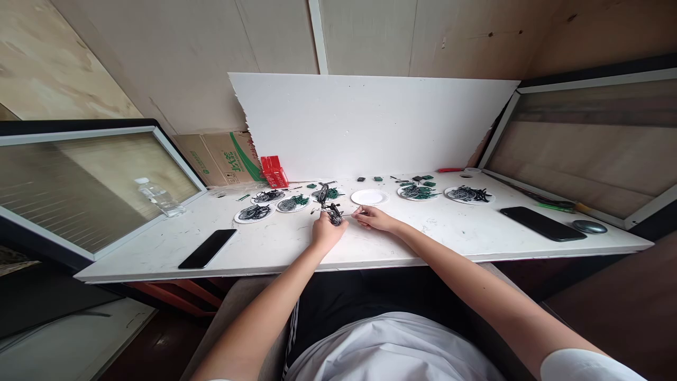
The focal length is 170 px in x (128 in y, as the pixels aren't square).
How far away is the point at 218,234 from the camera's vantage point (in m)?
0.560

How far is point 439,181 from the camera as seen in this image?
76.3 centimetres

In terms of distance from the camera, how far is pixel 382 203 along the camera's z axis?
0.631 metres

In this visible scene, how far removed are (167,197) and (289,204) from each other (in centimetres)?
49.6

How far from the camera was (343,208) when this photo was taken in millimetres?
608

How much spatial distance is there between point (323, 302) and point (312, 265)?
17.6 centimetres

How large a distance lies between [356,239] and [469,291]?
10.02 inches

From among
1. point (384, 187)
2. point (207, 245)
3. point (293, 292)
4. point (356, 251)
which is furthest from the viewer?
point (384, 187)

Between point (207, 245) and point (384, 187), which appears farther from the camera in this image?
point (384, 187)

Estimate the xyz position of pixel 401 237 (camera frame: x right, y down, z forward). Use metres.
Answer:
(0.159, 0.154, 0.412)

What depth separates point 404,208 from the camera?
0.593m

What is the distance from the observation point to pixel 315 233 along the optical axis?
1.430ft

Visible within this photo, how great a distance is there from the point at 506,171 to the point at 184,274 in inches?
51.59

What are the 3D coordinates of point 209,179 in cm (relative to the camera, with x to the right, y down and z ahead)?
(-72.2, -8.8, 93.5)

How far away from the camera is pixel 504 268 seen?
2.388 feet

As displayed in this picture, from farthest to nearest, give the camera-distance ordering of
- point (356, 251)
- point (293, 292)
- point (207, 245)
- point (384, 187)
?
point (384, 187) > point (207, 245) > point (356, 251) > point (293, 292)

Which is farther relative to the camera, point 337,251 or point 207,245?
point 207,245

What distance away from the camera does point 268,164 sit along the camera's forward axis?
0.803m

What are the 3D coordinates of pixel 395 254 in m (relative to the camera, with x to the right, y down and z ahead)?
(0.144, 0.206, 0.411)

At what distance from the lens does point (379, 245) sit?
440 mm

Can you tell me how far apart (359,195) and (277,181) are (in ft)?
1.404

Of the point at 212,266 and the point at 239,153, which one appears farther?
the point at 239,153

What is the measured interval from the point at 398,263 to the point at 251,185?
76.7cm
